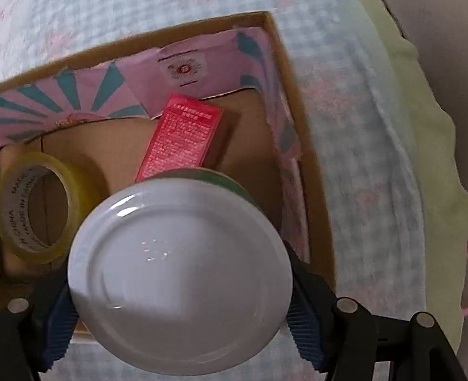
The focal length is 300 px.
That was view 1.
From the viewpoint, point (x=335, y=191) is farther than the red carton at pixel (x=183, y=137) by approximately 3.0 centimetres.
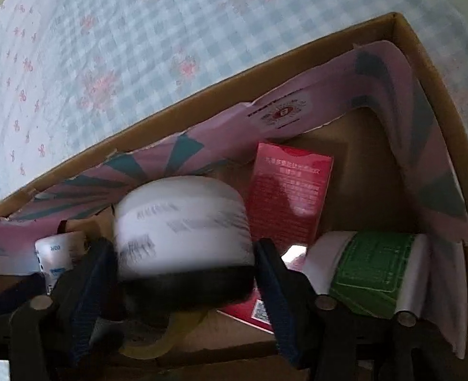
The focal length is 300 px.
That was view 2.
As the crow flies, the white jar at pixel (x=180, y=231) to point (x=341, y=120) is 12.7 centimetres.
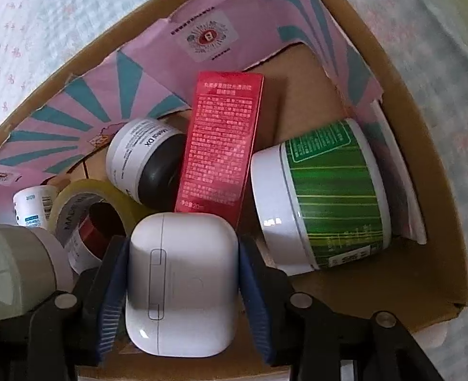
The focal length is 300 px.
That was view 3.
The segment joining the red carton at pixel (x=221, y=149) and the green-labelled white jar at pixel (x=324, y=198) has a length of 6.7 centimetres.
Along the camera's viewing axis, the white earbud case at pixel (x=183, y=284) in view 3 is 10.3 centimetres out.
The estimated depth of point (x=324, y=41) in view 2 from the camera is 8.8 centimetres.
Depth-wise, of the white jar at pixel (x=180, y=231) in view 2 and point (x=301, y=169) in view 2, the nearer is the white jar at pixel (x=180, y=231) in view 2.
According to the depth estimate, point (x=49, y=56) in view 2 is 27.0 centimetres from the camera.
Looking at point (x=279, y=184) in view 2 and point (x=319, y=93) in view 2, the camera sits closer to point (x=319, y=93) in view 2.
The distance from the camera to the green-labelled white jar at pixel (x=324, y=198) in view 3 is 11.7 centimetres.
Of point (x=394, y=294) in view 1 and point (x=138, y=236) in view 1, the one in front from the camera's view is point (x=138, y=236) in view 1.
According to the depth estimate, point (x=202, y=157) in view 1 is 20.0 centimetres from the camera.
